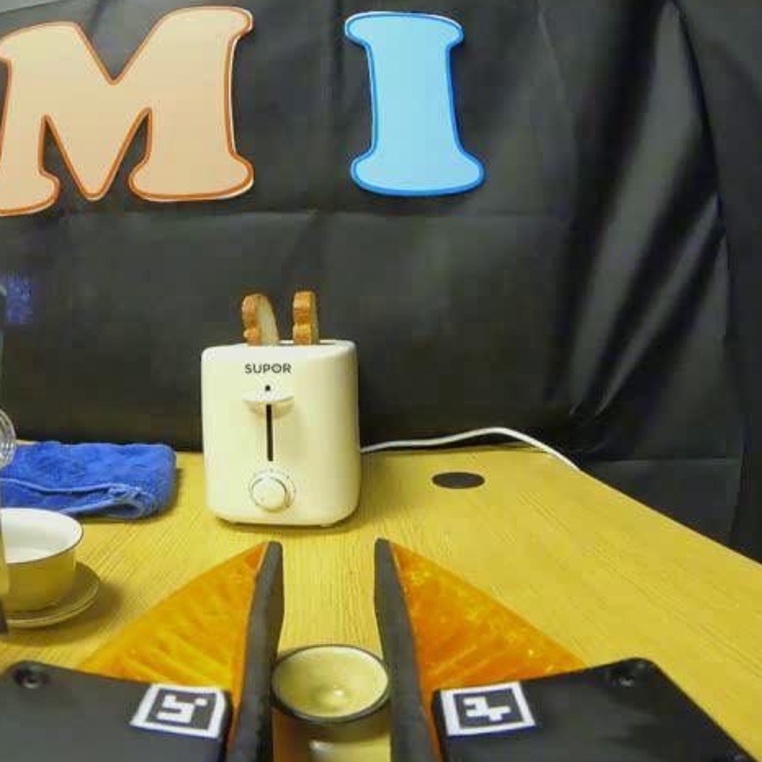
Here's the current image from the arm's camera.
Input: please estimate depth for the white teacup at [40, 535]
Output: 24.4 cm.
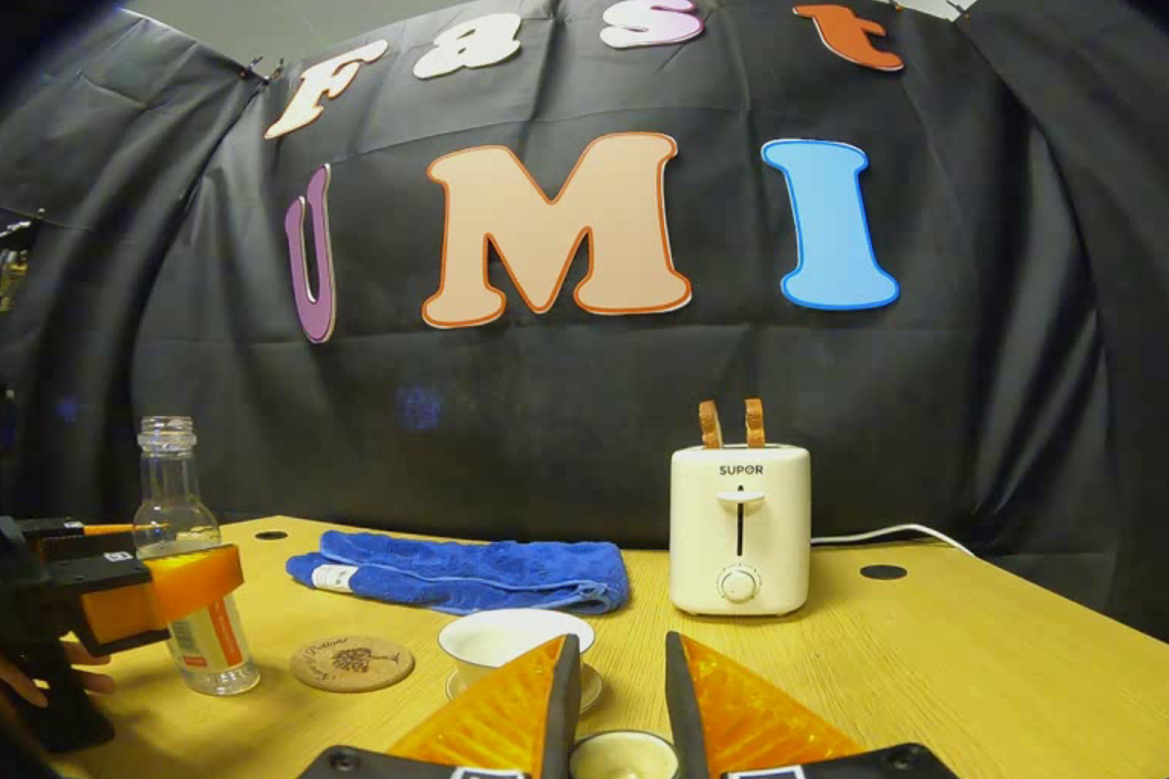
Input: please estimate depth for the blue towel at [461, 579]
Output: 43.9 cm.
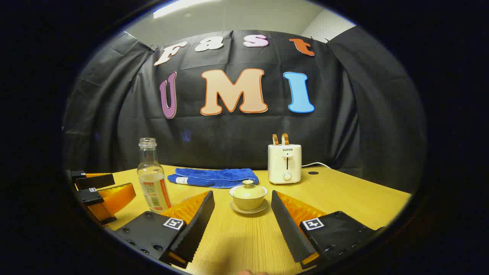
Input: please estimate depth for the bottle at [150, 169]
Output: 17.1 cm.
